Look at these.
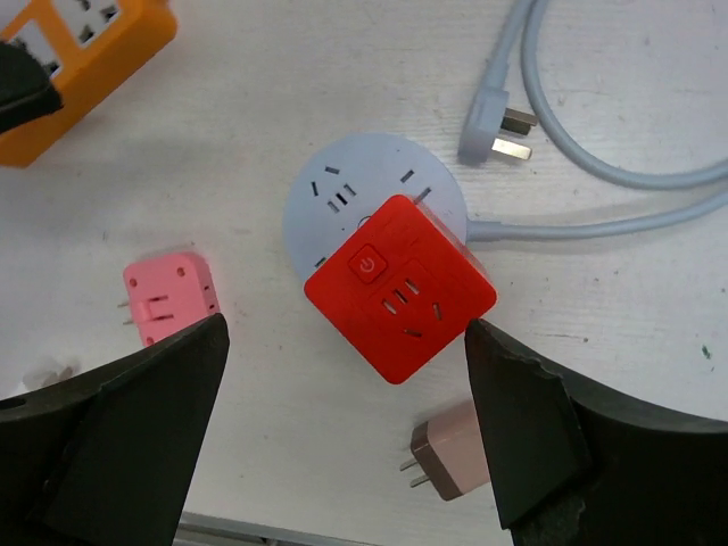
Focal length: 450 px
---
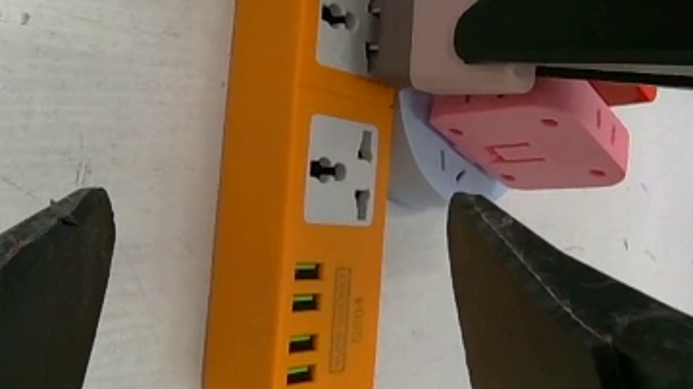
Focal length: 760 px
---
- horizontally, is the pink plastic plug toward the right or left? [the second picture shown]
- right
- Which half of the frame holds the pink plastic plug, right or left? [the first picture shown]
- left
